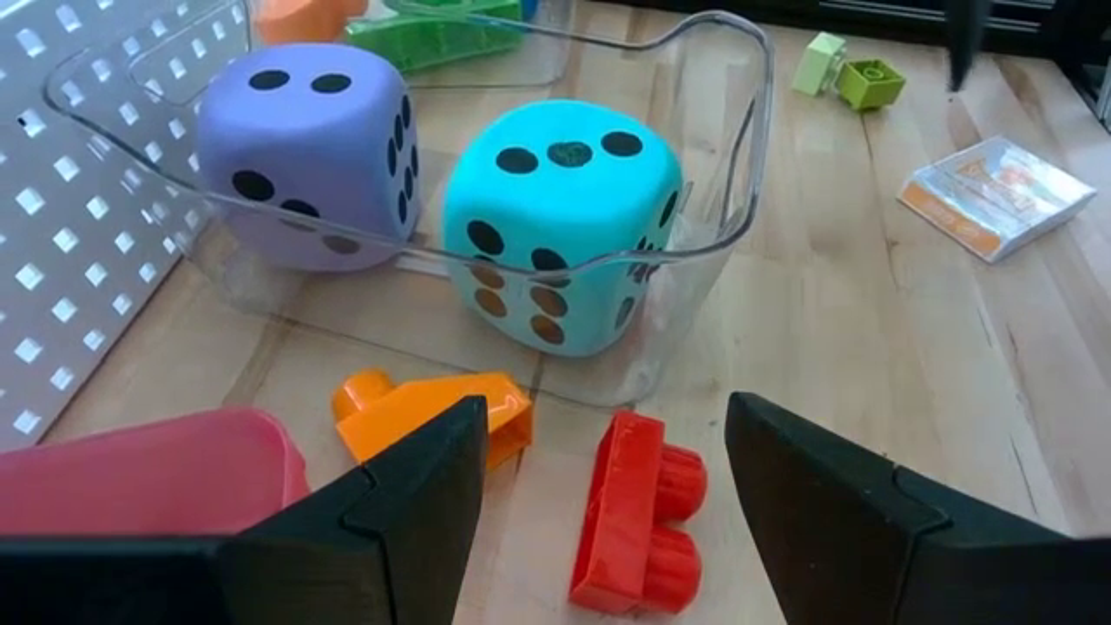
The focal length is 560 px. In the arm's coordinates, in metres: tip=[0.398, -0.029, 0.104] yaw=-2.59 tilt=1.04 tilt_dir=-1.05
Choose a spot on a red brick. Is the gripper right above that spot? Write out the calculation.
Red brick: at (634, 511)
Where the gripper would land: (575, 563)
Error right in the picture ≈ 0.019 m
Error up in the picture ≈ 0.014 m
Picture right, in the arm's axes = (cos(yaw), sin(yaw)) = (cos(-2.59), sin(-2.59)) = (-0.852, -0.524)
Picture up, in the arm's axes = (-sin(yaw), cos(yaw)) = (0.524, -0.852)
Move = error right · picture right + error up · picture up = 0.019 · (-0.852, -0.524) + 0.014 · (0.524, -0.852) = (-0.009, -0.022) m
New position = tip + move = (0.398, -0.029) + (-0.009, -0.022) = (0.389, -0.051) m
Length of the move = √((-0.009)² + (-0.022)²) = 0.024 m
Lined up (within 0.02 m)? 0.024 ≥ 0.02, so no
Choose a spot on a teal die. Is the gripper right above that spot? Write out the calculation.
Teal die: at (556, 223)
Where the gripper would land: (575, 563)
Error right in the picture ≈ -0.010 m
Error up in the picture ≈ 0.098 m
Picture right, in the arm's axes = (cos(yaw), sin(yaw)) = (cos(-2.59), sin(-2.59)) = (-0.852, -0.524)
Picture up, in the arm's axes = (-sin(yaw), cos(yaw)) = (0.524, -0.852)
Move = error right · picture right + error up · picture up = -0.010 · (-0.852, -0.524) + 0.098 · (0.524, -0.852) = (0.060, -0.078) m
New position = tip + move = (0.398, -0.029) + (0.060, -0.078) = (0.458, -0.107) m
Length of the move = √(0.060² + (-0.078)²) = 0.098 m
Lined up (within 0.02 m)? 0.098 ≥ 0.02, so no
